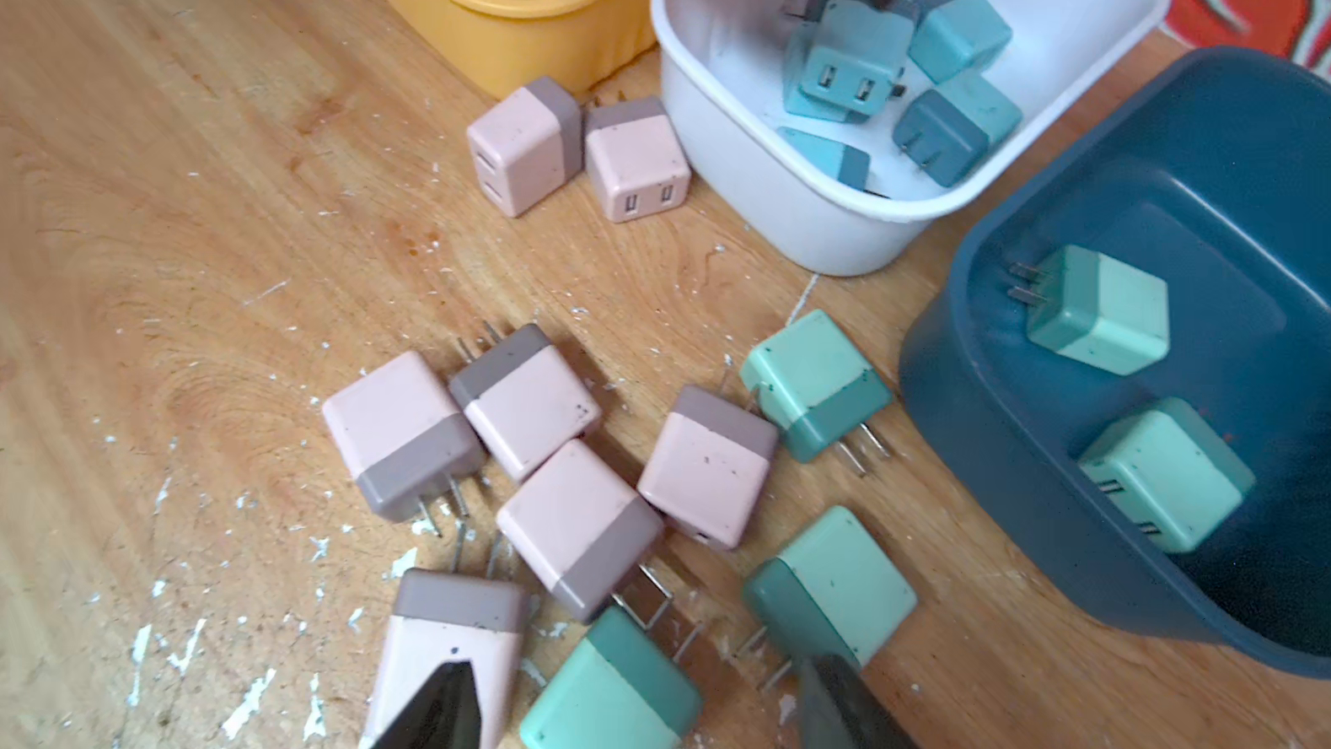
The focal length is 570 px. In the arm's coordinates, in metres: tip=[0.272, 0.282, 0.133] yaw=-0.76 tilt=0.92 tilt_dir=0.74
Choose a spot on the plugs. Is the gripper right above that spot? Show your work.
Plugs: at (573, 523)
Spot straight below the gripper: (614, 675)
Error right in the picture ≈ -0.014 m
Error up in the picture ≈ 0.043 m
Picture right, in the arm's axes = (cos(yaw), sin(yaw)) = (cos(-0.76), sin(-0.76)) = (0.725, -0.689)
Picture up, in the arm's axes = (-sin(yaw), cos(yaw)) = (0.689, 0.725)
Move = error right * picture right + error up * picture up = -0.014 * (0.725, -0.689) + 0.043 * (0.689, 0.725) = (0.019, 0.041) m
Goal = tip + move = (0.272, 0.282) + (0.019, 0.041) = (0.291, 0.323) m
Distance to move = sqrt(0.019^2 + 0.041^2) = 0.045 m
Lined up (within 0.02 m)? 0.045 >= 0.02, so no
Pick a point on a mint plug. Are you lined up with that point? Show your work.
Mint plug: at (607, 717)
Spot straight below the gripper: (614, 675)
Error right in the picture ≈ -0.001 m
Error up in the picture ≈ -0.011 m
Picture right, in the arm's axes = (cos(yaw), sin(yaw)) = (cos(-0.76), sin(-0.76)) = (0.725, -0.689)
Picture up, in the arm's axes = (-sin(yaw), cos(yaw)) = (0.689, 0.725)
Move = error right * picture right + error up * picture up = -0.001 * (0.725, -0.689) + (-0.011) * (0.689, 0.725) = (-0.008, -0.007) m
Goal = tip + move = (0.272, 0.282) + (-0.008, -0.007) = (0.264, 0.275) m
Distance to move = sqrt((-0.008)^2 + (-0.007)^2) = 0.011 m
Lined up (within 0.02 m)? 0.011 < 0.02, so yes
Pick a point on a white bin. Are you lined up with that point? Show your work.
White bin: at (767, 160)
Spot straight below the gripper: (614, 675)
Error right in the picture ≈ 0.056 m
Error up in the picture ≈ 0.172 m
Picture right, in the arm's axes = (cos(yaw), sin(yaw)) = (cos(-0.76), sin(-0.76)) = (0.725, -0.689)
Picture up, in the arm's axes = (-sin(yaw), cos(yaw)) = (0.689, 0.725)
Move = error right * picture right + error up * picture up = 0.056 * (0.725, -0.689) + 0.172 * (0.689, 0.725) = (0.159, 0.086) m
Goal = tip + move = (0.272, 0.282) + (0.159, 0.086) = (0.431, 0.368) m
Distance to move = sqrt(0.159^2 + 0.086^2) = 0.181 m
Lined up (within 0.02 m)? 0.181 >= 0.02, so no
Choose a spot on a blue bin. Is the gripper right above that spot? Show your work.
Blue bin: at (986, 413)
Spot straight below the gripper: (614, 675)
Error right in the picture ≈ 0.121 m
Error up in the picture ≈ 0.074 m
Picture right, in the arm's axes = (cos(yaw), sin(yaw)) = (cos(-0.76), sin(-0.76)) = (0.725, -0.689)
Picture up, in the arm's axes = (-sin(yaw), cos(yaw)) = (0.689, 0.725)
Move = error right * picture right + error up * picture up = 0.121 * (0.725, -0.689) + 0.074 * (0.689, 0.725) = (0.139, -0.030) m
Goal = tip + move = (0.272, 0.282) + (0.139, -0.030) = (0.411, 0.252) m
Distance to move = sqrt(0.139^2 + (-0.030)^2) = 0.142 m
Lined up (within 0.02 m)? 0.142 >= 0.02, so no
